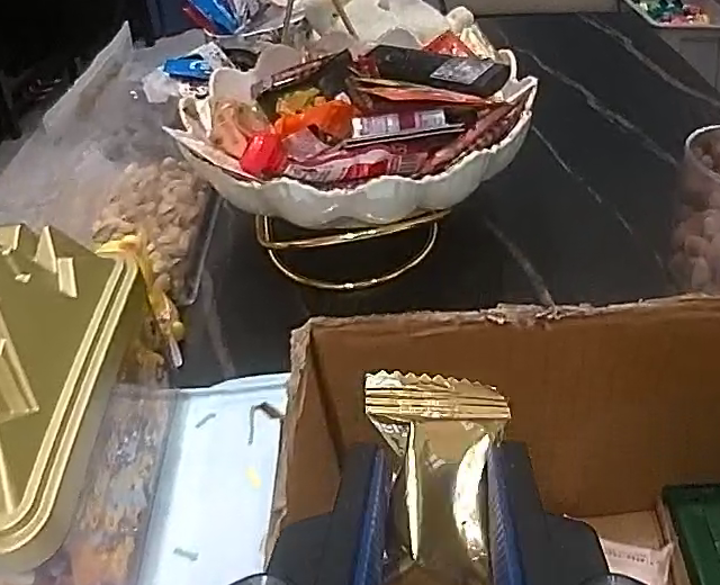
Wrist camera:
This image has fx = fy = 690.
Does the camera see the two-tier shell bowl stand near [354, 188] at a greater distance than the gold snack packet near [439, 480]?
Yes
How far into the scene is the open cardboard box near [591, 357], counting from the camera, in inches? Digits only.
10.3
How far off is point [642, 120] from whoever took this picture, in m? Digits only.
0.681
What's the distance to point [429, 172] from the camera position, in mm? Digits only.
469
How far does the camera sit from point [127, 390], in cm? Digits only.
36.5
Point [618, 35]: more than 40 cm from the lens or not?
Yes
